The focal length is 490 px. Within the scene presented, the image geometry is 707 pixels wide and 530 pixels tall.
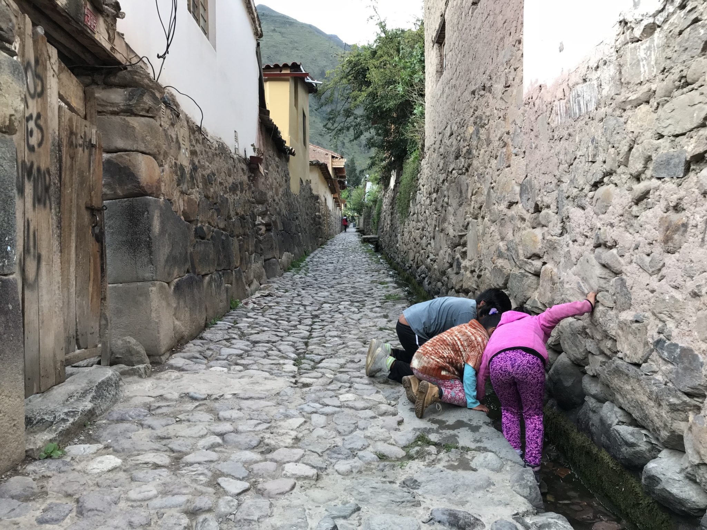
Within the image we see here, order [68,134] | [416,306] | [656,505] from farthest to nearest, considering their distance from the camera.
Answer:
[416,306], [68,134], [656,505]

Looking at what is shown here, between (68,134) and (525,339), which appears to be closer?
(525,339)

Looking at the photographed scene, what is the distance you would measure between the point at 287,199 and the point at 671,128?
34.6 feet

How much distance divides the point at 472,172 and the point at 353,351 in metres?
2.25

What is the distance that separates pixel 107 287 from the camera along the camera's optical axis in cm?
367

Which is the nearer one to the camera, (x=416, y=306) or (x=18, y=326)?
(x=18, y=326)

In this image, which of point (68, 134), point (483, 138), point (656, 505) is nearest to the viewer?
point (656, 505)

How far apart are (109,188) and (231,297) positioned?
2.75 meters

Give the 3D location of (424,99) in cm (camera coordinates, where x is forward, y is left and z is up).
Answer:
(1039, -150, 351)

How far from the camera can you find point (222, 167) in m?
6.28

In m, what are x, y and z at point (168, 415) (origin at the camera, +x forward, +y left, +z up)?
(2.97, 1.12, -0.92)

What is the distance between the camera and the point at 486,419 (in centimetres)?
305

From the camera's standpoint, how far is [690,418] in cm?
182

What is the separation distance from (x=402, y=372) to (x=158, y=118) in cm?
284

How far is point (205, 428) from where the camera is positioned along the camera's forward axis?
2818mm

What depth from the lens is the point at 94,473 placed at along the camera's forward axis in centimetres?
224

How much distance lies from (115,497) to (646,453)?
87.8 inches

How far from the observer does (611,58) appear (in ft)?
7.76

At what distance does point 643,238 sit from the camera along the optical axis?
2.11 metres

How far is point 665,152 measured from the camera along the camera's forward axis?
1.96m

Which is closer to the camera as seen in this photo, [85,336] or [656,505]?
[656,505]

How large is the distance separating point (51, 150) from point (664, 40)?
3.22 metres

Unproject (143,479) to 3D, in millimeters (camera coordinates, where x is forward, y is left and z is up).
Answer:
(2207, 945, -967)
